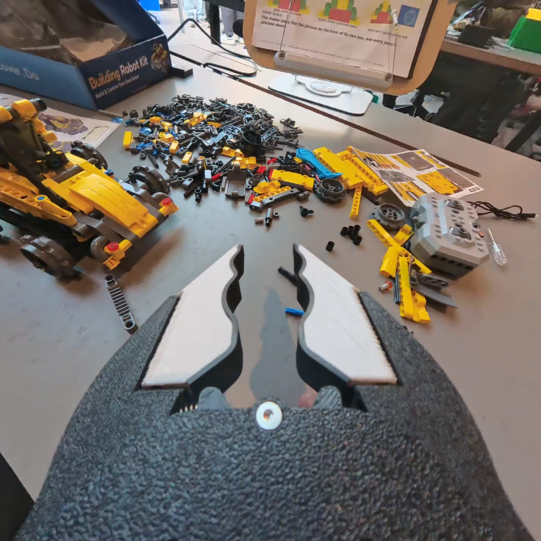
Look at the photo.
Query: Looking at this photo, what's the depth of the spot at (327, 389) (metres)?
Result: The spot at (327, 389) sits about 0.06 m away.
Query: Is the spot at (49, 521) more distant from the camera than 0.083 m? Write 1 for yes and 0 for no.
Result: 0
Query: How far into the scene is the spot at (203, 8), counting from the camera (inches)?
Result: Somewhere near 151 in.
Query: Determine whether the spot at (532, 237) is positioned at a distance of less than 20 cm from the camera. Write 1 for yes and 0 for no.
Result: 0
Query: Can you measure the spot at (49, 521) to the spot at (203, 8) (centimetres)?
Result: roughly 596 cm
